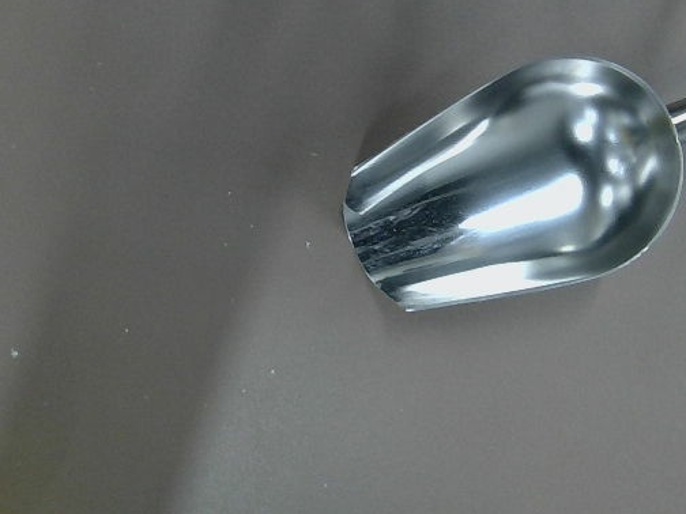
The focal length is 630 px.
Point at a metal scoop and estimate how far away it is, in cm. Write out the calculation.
Location: (538, 185)
Edges: (571, 59), (613, 270)
Size in pixels = sqrt((613 - 571)**2 + (270 - 59)**2) = 215 px
Real size ~ 9.3 cm
Depth = focal length * real size / size in pixels = 630 * 9.3 / 215 = 27.3 cm
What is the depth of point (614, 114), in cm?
27.5
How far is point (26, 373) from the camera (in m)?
0.291
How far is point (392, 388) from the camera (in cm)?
30.5
